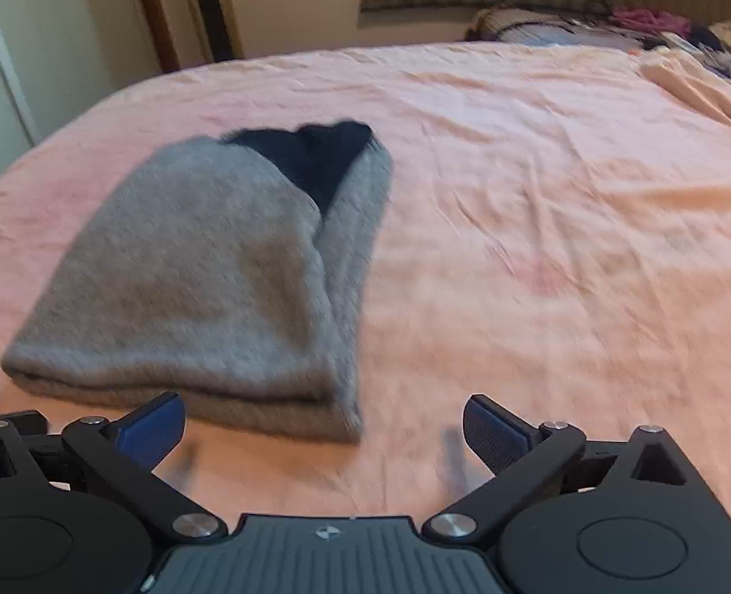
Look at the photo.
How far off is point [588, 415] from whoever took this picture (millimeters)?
Roughly 161 millimeters
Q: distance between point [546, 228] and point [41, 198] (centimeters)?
Roughly 51.5 centimeters
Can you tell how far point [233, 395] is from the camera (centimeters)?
Roughly 17.3 centimeters
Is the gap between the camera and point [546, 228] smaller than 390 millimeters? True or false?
True
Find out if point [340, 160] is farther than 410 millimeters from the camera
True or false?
False
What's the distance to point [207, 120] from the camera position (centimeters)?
Roughly 48.4 centimeters
